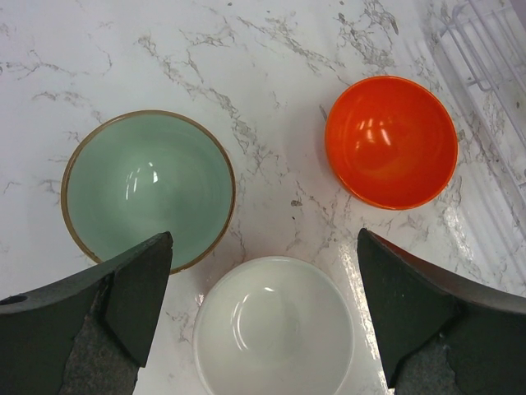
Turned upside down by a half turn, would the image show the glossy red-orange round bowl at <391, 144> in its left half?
yes
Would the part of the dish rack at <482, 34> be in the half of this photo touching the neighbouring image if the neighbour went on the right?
yes
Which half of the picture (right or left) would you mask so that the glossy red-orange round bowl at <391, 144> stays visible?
left
